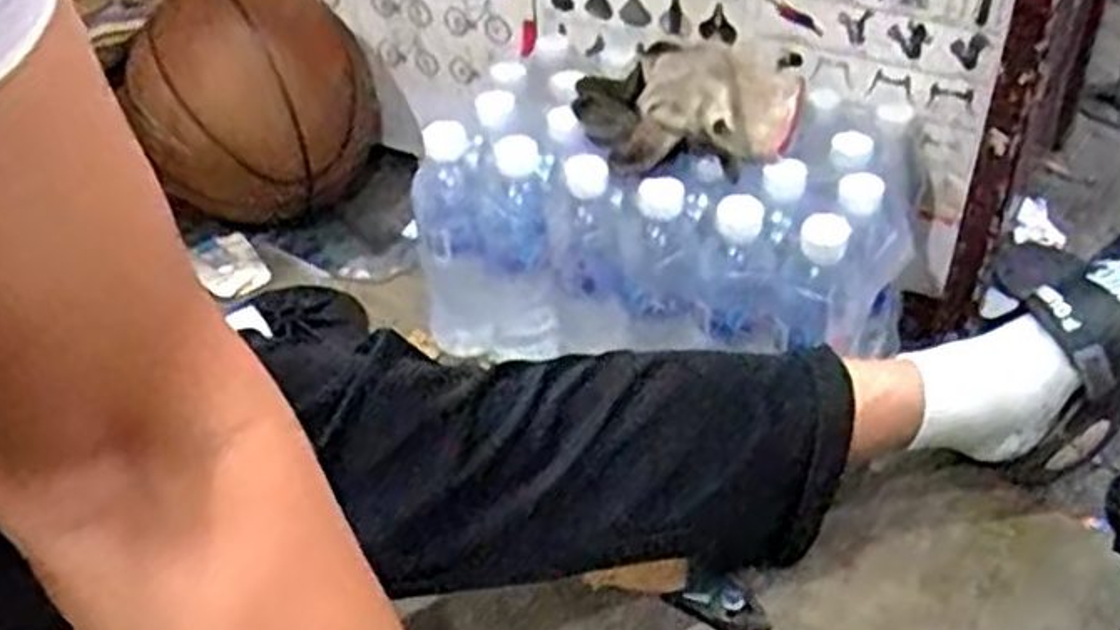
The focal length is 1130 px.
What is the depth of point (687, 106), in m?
0.816
